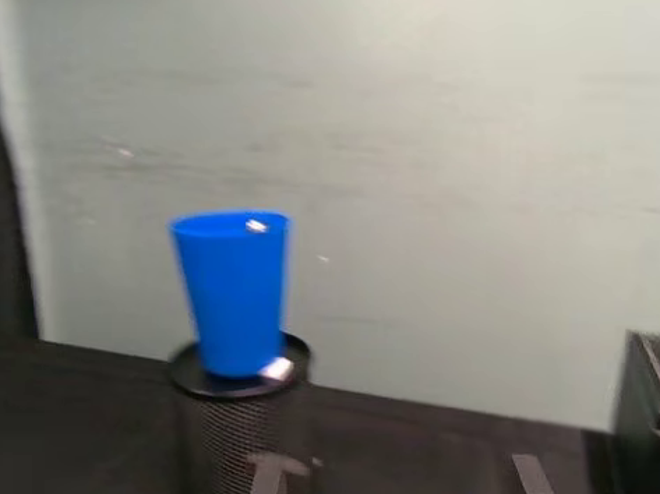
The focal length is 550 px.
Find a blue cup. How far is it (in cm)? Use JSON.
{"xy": [232, 253], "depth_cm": 26.8}
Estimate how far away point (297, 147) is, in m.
0.756
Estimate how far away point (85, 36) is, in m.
0.799
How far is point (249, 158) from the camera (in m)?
0.782
